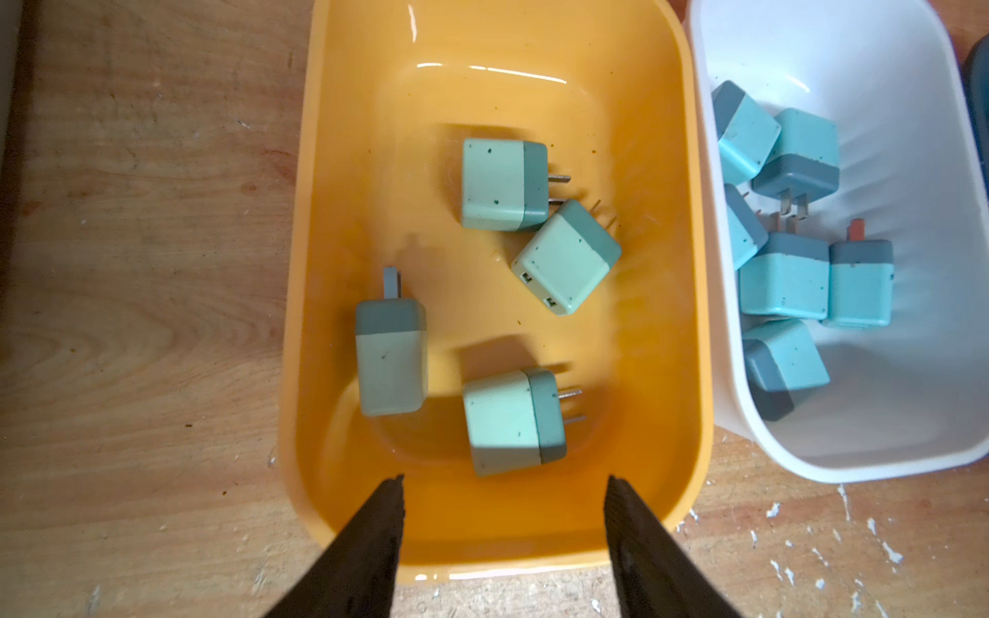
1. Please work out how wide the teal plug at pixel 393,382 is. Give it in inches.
1.1 in
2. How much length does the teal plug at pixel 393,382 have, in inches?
2.6 in
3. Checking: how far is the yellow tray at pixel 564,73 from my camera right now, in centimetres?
21.3 cm
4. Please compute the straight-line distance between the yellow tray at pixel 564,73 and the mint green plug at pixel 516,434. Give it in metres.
0.198 m
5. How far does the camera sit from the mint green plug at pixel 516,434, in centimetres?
16.4 cm
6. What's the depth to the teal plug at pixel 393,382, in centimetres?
14.8 cm
